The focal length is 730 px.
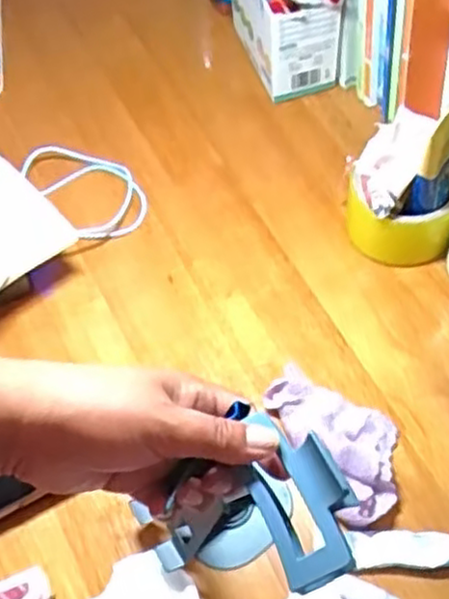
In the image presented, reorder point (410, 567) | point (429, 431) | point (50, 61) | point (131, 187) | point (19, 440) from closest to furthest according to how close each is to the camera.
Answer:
point (19, 440) → point (410, 567) → point (429, 431) → point (131, 187) → point (50, 61)

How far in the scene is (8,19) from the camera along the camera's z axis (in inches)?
30.77

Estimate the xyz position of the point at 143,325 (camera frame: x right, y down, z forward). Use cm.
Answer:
(-6.5, 2.1, 58.9)

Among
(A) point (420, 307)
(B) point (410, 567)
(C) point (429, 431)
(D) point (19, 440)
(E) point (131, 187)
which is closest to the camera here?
(D) point (19, 440)

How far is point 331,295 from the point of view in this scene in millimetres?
603

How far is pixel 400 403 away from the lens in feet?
1.79

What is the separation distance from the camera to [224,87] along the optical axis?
76.5 centimetres

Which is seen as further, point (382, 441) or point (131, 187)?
point (131, 187)

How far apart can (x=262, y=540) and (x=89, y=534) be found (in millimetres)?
124

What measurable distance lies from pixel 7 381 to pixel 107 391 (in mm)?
43

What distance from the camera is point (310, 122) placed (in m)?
0.70

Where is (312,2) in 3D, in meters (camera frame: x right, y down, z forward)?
(0.072, -0.237, 0.619)

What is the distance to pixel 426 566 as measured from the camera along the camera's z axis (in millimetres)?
471

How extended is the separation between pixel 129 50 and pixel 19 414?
1.753ft

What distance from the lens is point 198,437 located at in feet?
1.07

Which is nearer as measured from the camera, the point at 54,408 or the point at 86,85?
the point at 54,408

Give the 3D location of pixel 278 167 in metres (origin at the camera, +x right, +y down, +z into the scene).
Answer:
(0.050, -0.118, 0.680)

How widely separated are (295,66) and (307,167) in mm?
89

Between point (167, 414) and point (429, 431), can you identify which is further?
point (429, 431)

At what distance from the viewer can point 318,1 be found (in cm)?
61.9

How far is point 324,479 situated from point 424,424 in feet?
0.76

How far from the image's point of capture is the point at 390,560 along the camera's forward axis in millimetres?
477

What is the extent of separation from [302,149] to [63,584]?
0.43 m
